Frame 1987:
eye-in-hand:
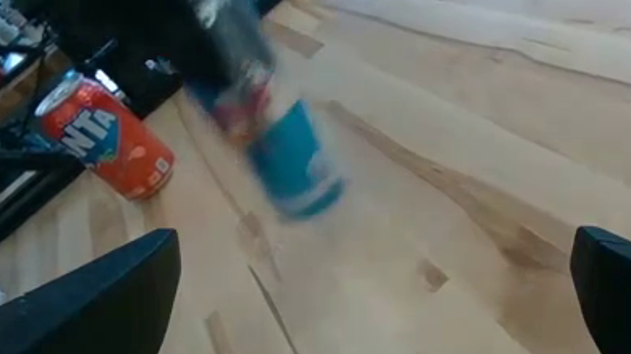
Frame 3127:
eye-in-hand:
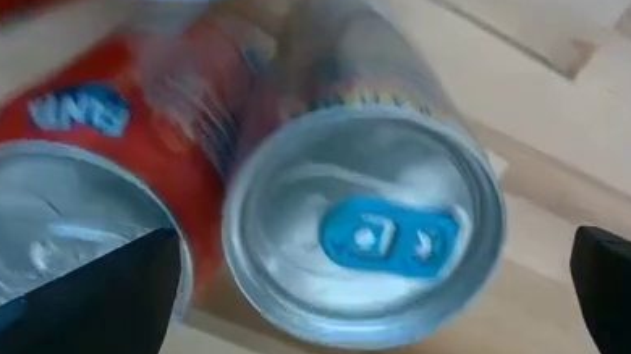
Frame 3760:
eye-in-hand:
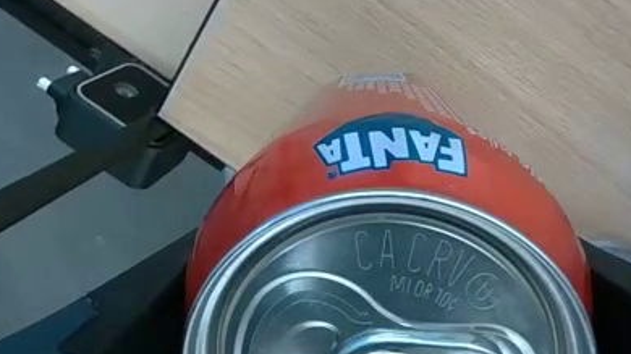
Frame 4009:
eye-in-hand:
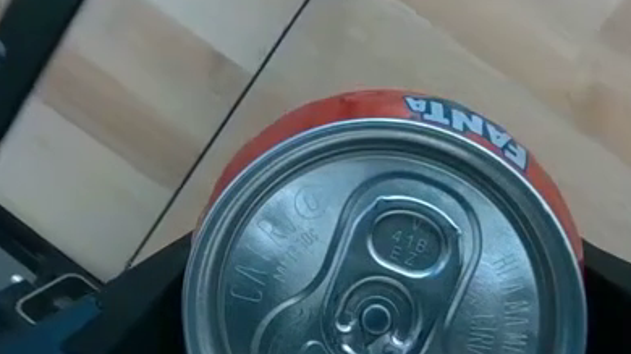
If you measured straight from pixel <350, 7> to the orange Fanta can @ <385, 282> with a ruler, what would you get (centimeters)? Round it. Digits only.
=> 16
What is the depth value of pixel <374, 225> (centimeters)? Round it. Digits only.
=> 7
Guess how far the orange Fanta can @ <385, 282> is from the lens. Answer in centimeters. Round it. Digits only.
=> 7
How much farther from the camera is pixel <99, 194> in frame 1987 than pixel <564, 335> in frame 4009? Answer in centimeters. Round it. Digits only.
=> 55
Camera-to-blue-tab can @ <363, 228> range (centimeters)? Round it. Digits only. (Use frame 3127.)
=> 10
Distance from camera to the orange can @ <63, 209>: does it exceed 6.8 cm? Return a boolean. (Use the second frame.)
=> True
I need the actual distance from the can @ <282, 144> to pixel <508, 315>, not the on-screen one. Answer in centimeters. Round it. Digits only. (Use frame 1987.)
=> 14
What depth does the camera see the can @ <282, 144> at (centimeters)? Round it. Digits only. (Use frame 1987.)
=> 28
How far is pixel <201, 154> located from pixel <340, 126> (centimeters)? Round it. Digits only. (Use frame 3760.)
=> 17
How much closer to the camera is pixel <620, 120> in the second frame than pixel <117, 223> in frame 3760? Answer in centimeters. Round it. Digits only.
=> 109
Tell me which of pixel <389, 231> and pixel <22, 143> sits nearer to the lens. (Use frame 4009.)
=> pixel <389, 231>
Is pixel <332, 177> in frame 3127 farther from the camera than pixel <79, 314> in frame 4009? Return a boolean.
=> True
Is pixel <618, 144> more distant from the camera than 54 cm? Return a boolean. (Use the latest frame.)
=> False
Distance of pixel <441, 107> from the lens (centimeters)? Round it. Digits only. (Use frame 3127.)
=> 10
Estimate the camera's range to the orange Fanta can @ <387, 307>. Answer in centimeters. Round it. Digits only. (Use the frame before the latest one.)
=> 7
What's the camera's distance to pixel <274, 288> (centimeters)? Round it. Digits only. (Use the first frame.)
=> 34
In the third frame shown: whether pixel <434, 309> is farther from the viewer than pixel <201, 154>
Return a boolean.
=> False
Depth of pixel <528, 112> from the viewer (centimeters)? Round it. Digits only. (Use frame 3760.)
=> 18
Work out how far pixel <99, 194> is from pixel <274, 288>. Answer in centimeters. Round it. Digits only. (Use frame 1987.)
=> 36
